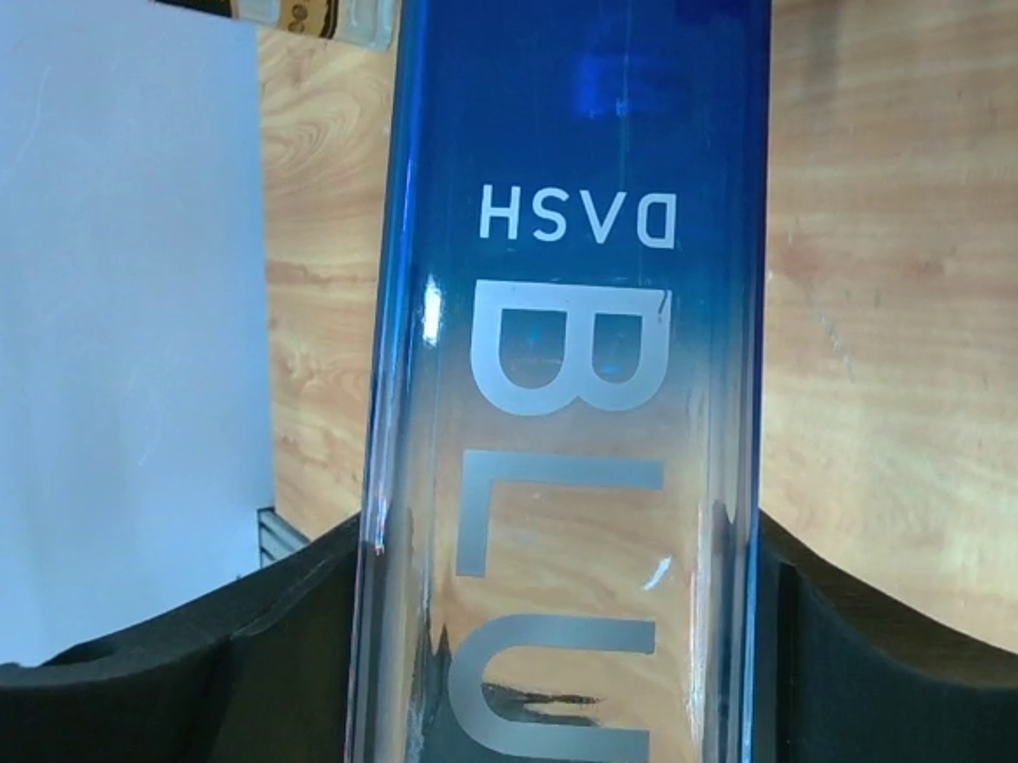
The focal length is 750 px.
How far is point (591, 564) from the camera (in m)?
0.10
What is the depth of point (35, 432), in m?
0.69
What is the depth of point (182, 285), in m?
0.75
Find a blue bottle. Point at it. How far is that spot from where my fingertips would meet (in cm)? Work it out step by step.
Where the fingertips would meet: at (563, 513), depth ~ 14.9 cm
Blue bottle: at (552, 690), depth ~ 10.2 cm
Forward = object depth - fingertip depth = 10.2 - 14.9 = -4.7 cm
Right of the fingertips ~ 0.0 cm
Down from the fingertips ~ 1.8 cm
Straight-line distance = sqrt(forward**2 + right**2 + down**2) = sqrt((-4.7)**2 + 0.0**2 + 1.8**2) = 5.0 cm
